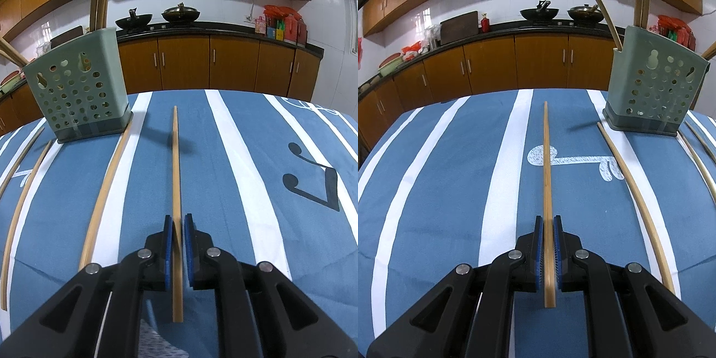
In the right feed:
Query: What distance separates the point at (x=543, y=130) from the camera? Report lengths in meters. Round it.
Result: About 0.21 m
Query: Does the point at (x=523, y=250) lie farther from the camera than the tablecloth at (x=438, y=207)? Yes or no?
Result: No
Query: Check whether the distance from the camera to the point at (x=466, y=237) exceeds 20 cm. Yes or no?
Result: No
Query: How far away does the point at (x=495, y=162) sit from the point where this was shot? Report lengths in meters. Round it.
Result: About 0.18 m
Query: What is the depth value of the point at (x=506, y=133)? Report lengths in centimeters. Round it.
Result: About 21 cm
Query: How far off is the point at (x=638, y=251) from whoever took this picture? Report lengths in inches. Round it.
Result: About 4 in
